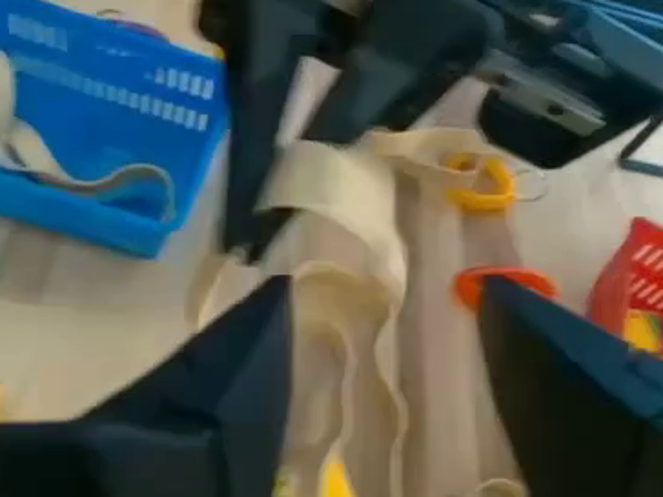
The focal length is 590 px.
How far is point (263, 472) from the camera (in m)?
0.08
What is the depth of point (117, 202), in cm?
32.4
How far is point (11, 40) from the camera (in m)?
0.33
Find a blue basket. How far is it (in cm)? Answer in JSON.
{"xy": [121, 95], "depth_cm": 35.2}
